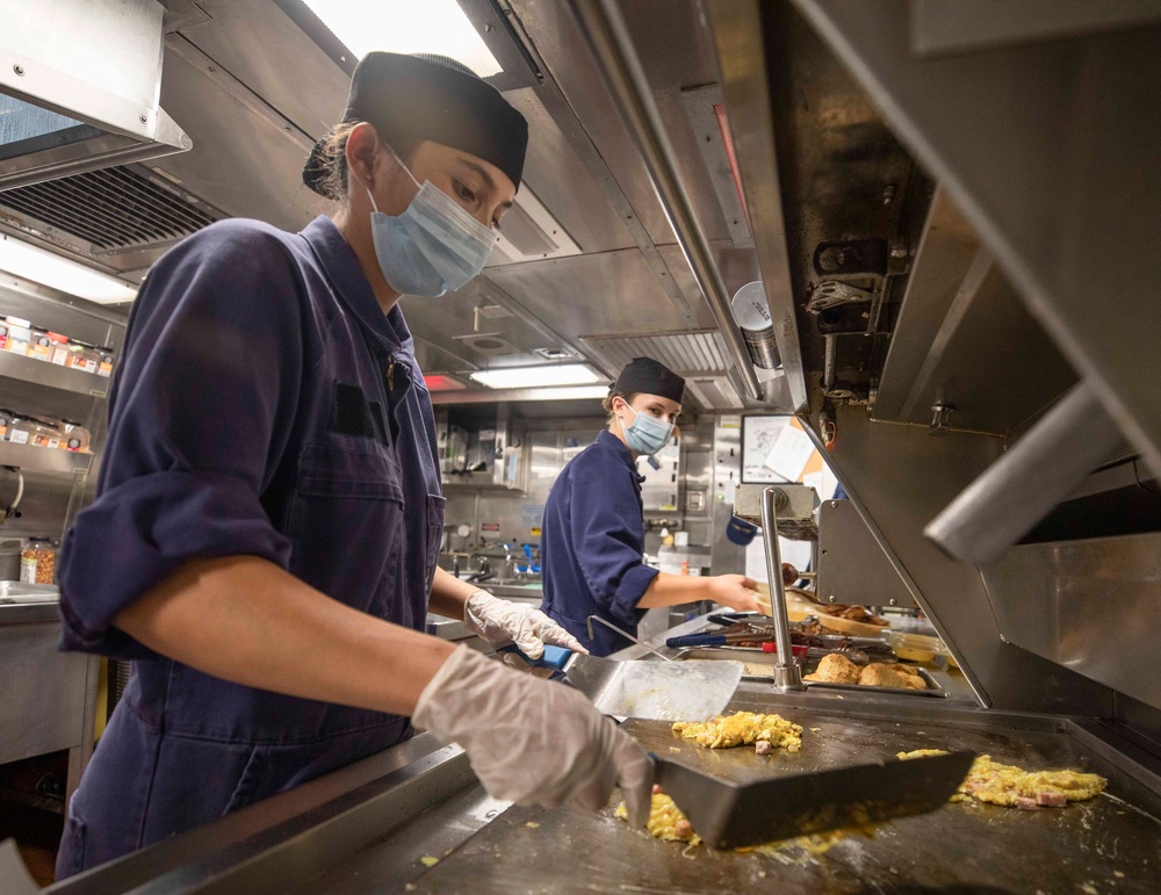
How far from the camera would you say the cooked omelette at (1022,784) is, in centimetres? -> ~76 cm
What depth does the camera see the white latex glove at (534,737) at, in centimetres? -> ~52 cm
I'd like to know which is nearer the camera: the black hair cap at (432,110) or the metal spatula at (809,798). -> The metal spatula
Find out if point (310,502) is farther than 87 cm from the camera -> No
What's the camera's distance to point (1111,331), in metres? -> ~0.34 m
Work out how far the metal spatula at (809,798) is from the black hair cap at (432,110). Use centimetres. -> ~70 cm
